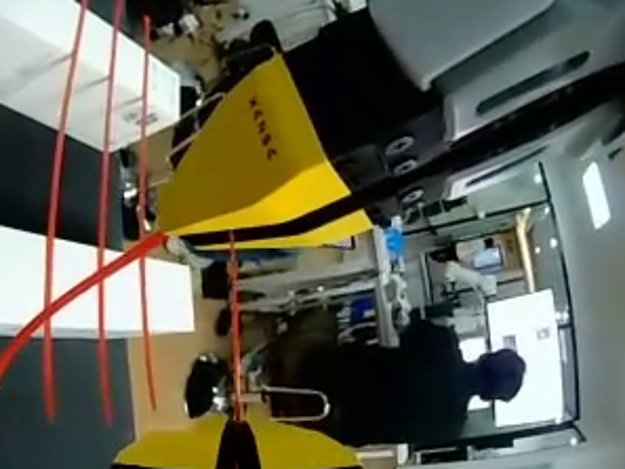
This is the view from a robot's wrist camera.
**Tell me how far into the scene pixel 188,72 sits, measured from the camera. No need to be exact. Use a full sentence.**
Relative to the camera, pixel 188,72 sits at a depth of 212 cm.

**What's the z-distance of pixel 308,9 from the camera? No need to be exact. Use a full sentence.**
The depth of pixel 308,9 is 222 cm.

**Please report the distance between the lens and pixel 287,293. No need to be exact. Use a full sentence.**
The z-distance from the camera to pixel 287,293 is 209 cm.

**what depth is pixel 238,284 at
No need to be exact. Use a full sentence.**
From the lens, pixel 238,284 is about 208 cm away.

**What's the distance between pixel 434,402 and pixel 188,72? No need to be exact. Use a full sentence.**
The straight-line distance between pixel 434,402 and pixel 188,72 is 189 cm.

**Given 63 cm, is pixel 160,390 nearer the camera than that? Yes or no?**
no

